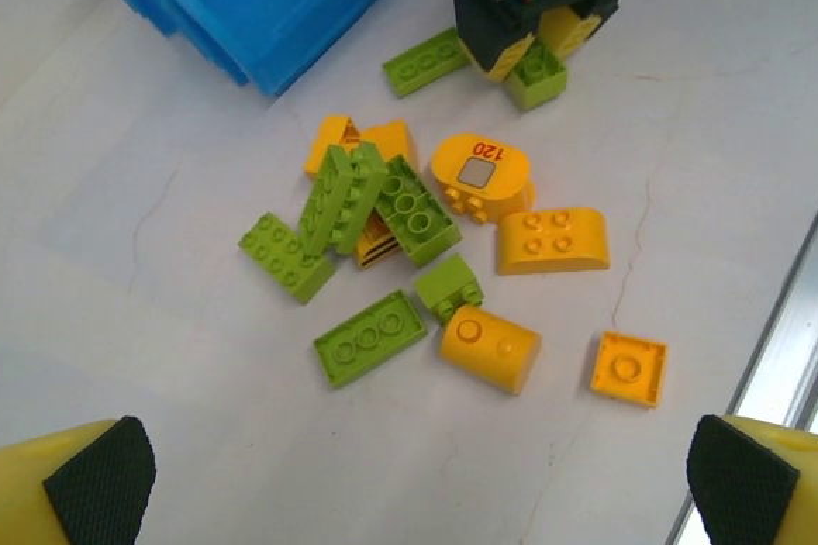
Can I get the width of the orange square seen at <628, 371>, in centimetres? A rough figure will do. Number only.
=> 3
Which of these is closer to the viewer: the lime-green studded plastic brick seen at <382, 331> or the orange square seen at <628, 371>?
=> orange square
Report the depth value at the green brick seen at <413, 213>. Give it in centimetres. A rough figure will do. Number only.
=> 32
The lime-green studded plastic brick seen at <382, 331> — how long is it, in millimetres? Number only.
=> 63
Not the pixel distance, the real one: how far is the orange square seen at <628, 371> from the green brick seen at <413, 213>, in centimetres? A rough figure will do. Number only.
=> 14
